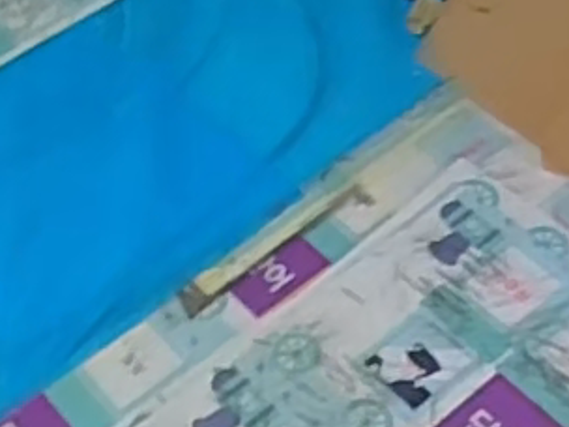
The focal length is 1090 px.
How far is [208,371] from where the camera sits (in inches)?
36.08

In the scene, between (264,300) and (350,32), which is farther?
(350,32)

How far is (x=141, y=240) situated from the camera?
103.3cm

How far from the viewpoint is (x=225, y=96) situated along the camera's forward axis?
45.25 inches

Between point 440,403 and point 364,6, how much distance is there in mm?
527

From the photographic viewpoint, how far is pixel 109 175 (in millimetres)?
1097

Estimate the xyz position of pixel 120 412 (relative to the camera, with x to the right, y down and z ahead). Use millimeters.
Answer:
(-133, 162, 899)

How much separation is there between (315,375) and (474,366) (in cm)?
13.1

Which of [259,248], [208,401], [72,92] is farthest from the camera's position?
[72,92]

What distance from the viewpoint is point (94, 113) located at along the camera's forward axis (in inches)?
45.83

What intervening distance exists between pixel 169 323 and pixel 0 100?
1.233ft

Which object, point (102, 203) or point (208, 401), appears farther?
point (102, 203)

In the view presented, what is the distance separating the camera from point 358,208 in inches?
39.90

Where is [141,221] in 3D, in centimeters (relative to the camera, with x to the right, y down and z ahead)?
(-13.6, 0.8, 105.0)

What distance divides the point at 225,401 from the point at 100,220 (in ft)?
0.83

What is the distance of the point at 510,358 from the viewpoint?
898 millimetres

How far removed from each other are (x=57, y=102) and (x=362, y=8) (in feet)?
1.16

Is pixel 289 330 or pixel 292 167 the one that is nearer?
pixel 289 330

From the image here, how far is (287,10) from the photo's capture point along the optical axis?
124.5cm

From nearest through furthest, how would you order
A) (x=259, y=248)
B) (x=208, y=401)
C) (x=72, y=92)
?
(x=208, y=401) < (x=259, y=248) < (x=72, y=92)

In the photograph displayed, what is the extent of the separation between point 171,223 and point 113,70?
24.4 centimetres

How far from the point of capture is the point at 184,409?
0.89 metres

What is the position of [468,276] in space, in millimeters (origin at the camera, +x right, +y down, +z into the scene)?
(162, 55, 957)
